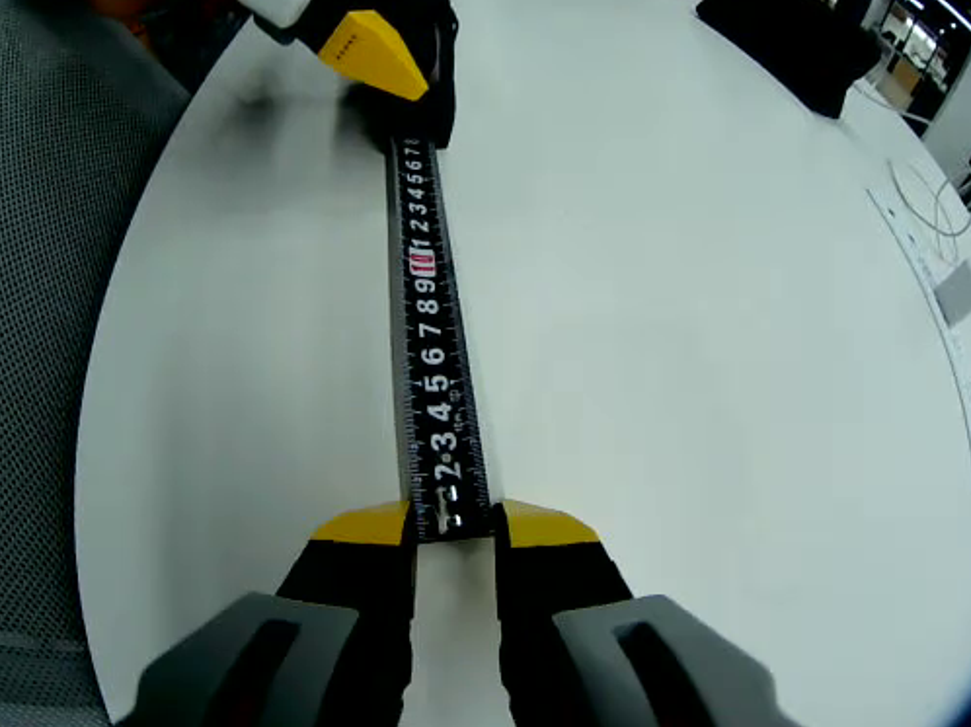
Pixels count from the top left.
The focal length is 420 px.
[INFO] the black tape measure seen at (447, 474) grip opening: 0.9 inches
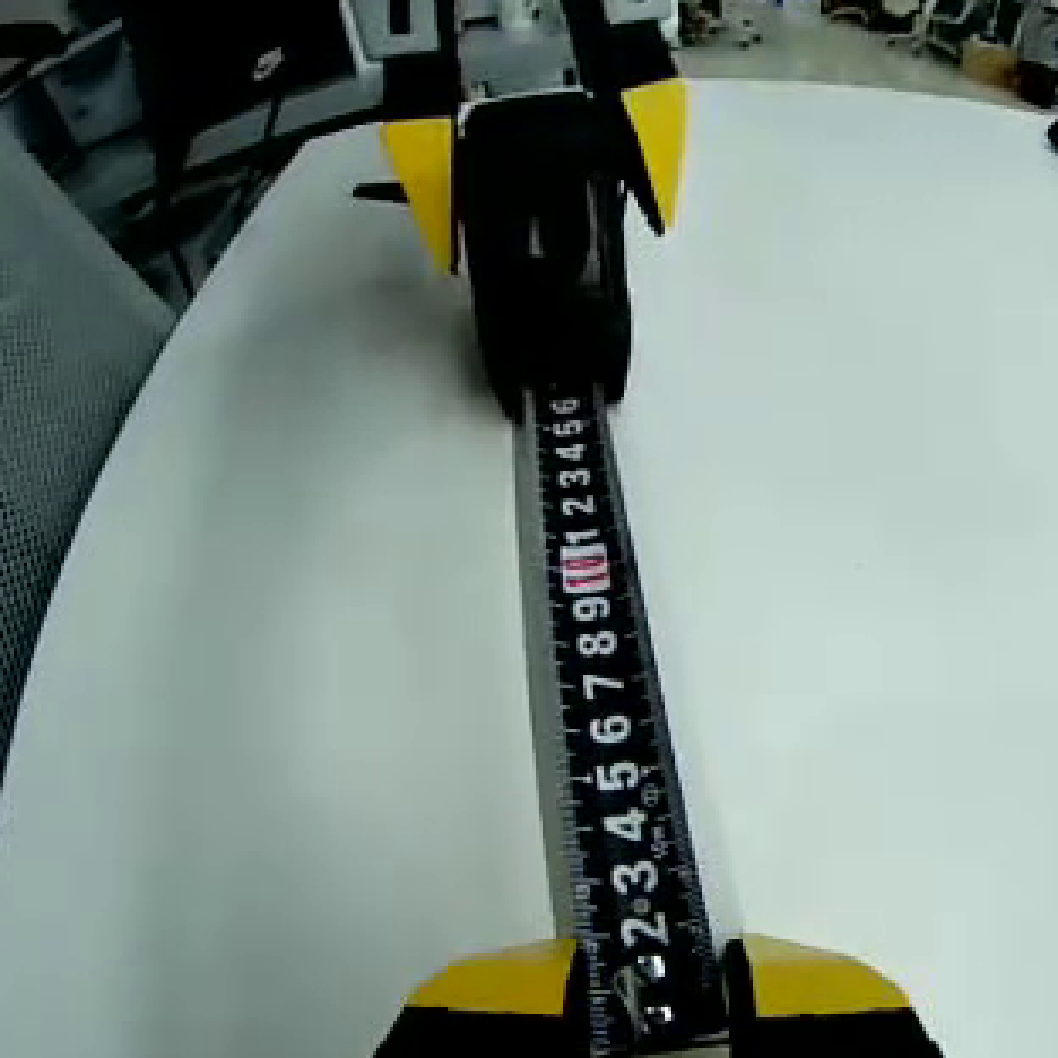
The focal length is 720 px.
[INFO] the tape measure seen at (615, 808) grip opening: 1.0 inches
